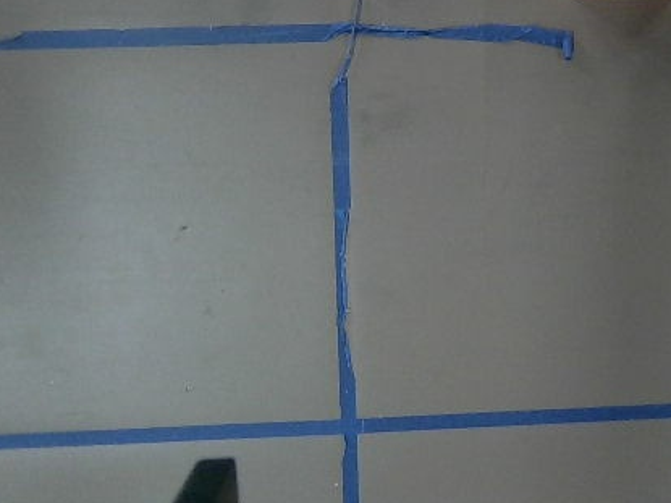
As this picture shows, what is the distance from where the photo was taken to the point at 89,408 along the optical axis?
1.572ft

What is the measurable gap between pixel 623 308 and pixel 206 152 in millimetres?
268

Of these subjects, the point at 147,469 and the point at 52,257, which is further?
the point at 147,469

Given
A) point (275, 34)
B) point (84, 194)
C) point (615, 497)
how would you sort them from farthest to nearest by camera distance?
1. point (615, 497)
2. point (84, 194)
3. point (275, 34)

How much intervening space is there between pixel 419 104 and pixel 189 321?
0.19m

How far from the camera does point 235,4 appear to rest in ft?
1.36

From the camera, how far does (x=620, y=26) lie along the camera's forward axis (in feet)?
1.34

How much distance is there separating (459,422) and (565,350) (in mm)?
80

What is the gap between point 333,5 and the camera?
16.27 inches

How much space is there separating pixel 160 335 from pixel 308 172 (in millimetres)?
133

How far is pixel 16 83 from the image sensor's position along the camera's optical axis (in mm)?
431

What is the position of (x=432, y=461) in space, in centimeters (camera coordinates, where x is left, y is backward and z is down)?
(-6.2, -48.1, 13.3)

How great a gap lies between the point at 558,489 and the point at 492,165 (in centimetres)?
21.6

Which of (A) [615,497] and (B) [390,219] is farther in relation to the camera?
(A) [615,497]

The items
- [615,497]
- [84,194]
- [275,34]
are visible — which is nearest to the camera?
[275,34]

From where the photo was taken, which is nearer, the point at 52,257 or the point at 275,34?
the point at 275,34

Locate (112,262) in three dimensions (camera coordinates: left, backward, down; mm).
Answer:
(130, -455, 6)

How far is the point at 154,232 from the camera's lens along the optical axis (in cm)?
45.0

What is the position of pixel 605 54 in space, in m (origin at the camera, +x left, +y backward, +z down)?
(-0.155, -0.414, -0.113)

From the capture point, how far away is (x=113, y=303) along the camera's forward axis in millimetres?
462

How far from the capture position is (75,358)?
1.546 feet

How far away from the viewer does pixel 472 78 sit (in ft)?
1.38
